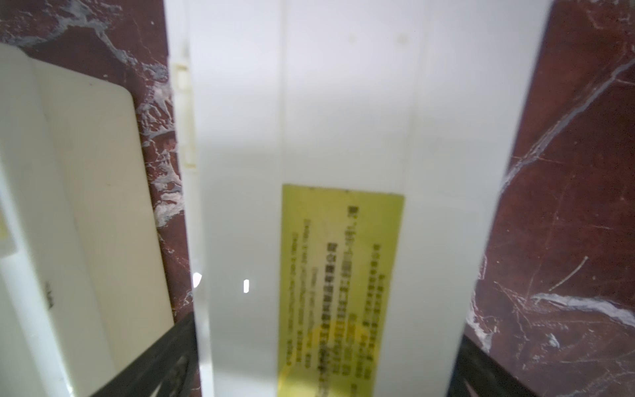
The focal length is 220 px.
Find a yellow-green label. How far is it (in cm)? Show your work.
Position in the image: (340, 226)
Edge pixels: (280, 290), (388, 294)
Size in pixels = √((388 - 280)² + (294 - 290)²) = 108 px
Real size ≈ 3.1 cm
Distance = focal length × real size / size in pixels = 220 × 3.1 / 108 = 6.3 cm
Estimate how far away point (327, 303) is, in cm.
6.4
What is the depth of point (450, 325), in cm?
6.3
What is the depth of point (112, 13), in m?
0.139
